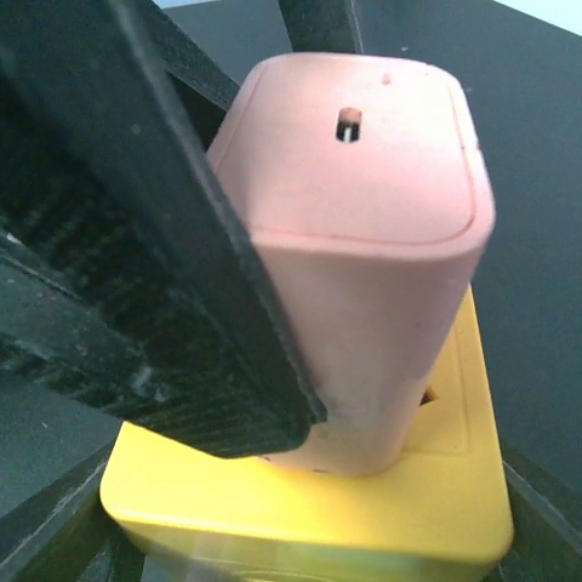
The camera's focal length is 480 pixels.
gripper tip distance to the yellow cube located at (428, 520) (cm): 3.4
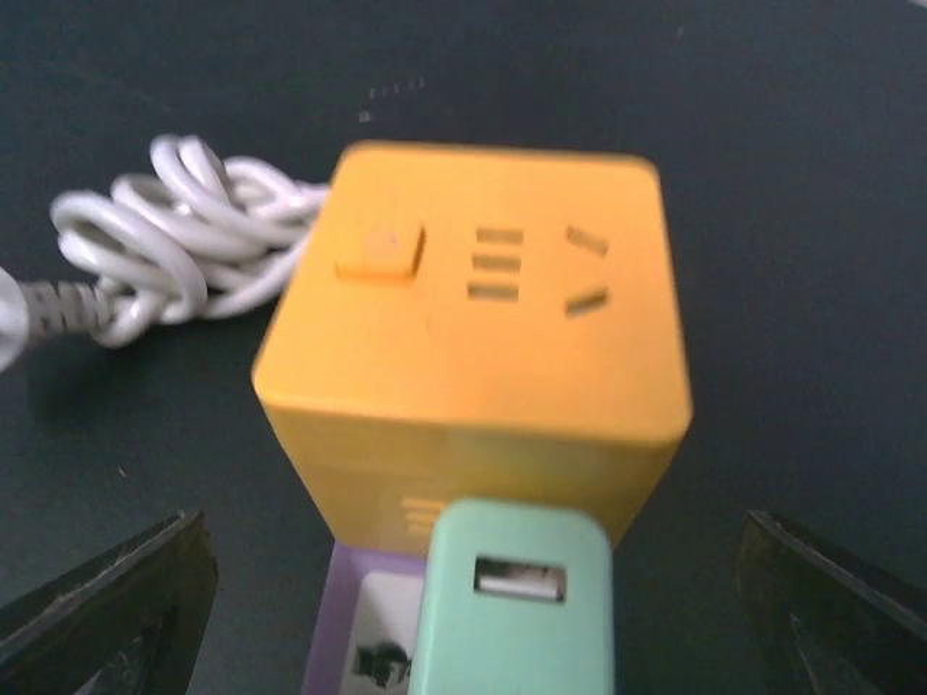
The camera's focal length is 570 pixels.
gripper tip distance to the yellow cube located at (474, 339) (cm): 3.9
